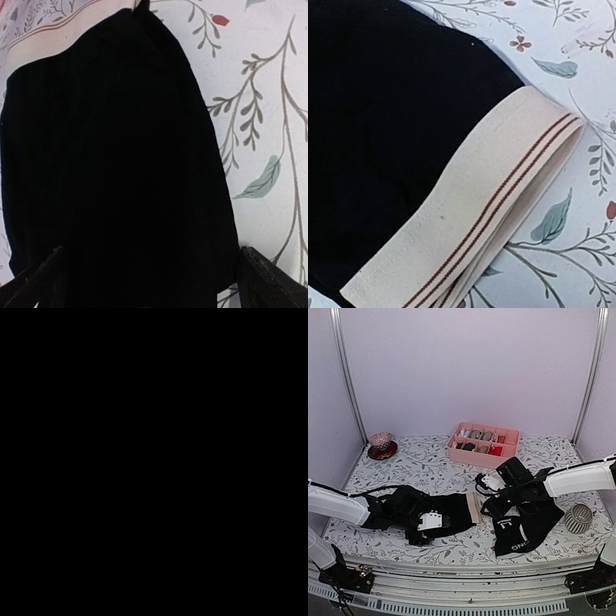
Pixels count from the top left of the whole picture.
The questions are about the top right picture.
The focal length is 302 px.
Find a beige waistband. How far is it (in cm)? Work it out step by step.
Position in the image: (473, 210)
Edge pixels: (432, 190), (503, 246)
Size in pixels = sqrt((503 - 432)**2 + (246 - 190)**2) = 90 px
Physical size ~ 4.3 cm
Distance from the camera = focal length * physical size / size in pixels = 302 * 4.3 / 90 = 14.4 cm
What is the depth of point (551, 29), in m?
0.17
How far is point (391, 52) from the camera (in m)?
0.17
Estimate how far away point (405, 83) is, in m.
0.16
